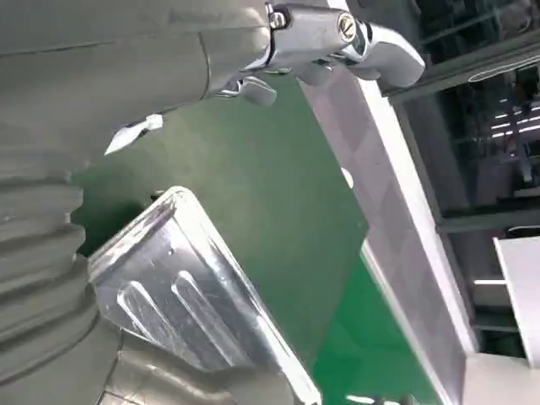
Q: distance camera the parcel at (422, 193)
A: can't see any parcel
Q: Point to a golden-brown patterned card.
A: not in view
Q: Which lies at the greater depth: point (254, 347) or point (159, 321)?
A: point (254, 347)
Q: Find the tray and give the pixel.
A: (187, 291)
